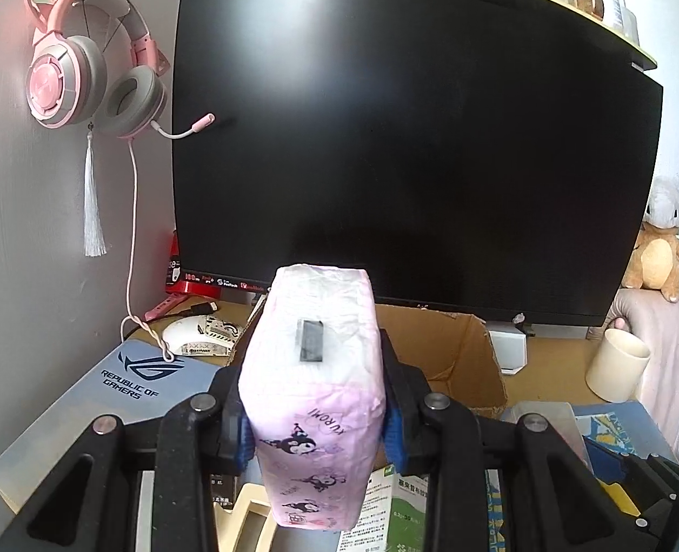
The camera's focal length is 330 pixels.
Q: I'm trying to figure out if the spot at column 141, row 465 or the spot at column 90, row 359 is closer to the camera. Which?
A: The spot at column 141, row 465.
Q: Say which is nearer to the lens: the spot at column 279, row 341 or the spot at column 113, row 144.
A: The spot at column 279, row 341.
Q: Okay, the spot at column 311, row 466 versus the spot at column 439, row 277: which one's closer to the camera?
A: The spot at column 311, row 466.
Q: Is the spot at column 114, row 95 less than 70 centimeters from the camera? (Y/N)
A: Y.
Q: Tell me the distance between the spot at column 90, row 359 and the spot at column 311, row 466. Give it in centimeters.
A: 43.4 centimeters.
